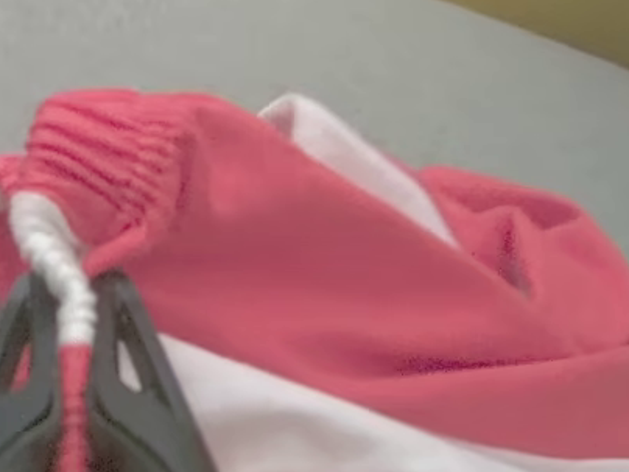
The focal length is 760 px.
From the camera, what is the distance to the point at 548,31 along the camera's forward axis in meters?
0.785

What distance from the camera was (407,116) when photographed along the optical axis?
34.2cm

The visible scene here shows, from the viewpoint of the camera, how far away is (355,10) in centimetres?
41.2

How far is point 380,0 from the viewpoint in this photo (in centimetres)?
44.8

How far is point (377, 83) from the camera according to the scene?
351 mm

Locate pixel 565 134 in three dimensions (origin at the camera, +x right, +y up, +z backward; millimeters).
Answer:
(119, 51, -430)

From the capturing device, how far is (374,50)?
1.241ft

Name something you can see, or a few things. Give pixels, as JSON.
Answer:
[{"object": "elastic waistband", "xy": [100, 165]}]

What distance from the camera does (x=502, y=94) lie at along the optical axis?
0.426 metres

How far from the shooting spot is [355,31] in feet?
1.265
